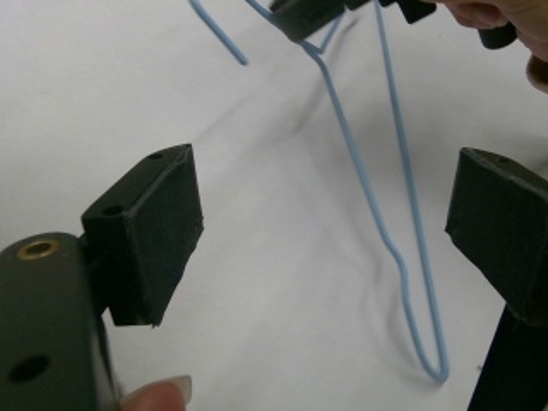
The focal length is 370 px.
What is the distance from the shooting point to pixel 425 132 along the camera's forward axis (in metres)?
0.307

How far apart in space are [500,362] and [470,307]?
1.46 inches

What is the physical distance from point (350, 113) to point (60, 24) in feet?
0.753

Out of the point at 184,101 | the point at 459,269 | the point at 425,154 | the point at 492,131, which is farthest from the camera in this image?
the point at 492,131

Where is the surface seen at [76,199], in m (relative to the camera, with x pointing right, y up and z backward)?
(-0.116, 0.003, -0.226)

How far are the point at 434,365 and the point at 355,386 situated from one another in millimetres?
53

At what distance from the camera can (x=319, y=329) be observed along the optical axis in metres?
0.215

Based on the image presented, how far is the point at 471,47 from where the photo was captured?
0.375 metres

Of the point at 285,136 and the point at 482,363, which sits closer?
the point at 482,363

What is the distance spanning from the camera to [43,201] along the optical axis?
0.730ft

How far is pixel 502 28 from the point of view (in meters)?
0.214

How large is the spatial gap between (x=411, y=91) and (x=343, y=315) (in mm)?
217

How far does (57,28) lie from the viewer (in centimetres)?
28.5

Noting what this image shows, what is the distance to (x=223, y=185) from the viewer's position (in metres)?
0.248

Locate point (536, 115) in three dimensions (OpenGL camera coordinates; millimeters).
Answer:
(259, 89, -343)

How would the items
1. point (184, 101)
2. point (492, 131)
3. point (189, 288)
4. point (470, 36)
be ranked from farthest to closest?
point (470, 36), point (492, 131), point (184, 101), point (189, 288)

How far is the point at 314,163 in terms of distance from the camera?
27.0 cm

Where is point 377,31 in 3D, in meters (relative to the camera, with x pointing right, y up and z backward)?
(0.103, 0.173, -0.359)

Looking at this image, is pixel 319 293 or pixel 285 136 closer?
pixel 319 293

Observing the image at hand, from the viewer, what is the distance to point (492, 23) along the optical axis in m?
0.194

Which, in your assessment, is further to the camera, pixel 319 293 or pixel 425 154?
pixel 425 154

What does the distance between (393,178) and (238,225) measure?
12.4cm

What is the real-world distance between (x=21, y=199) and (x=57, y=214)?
0.072ft
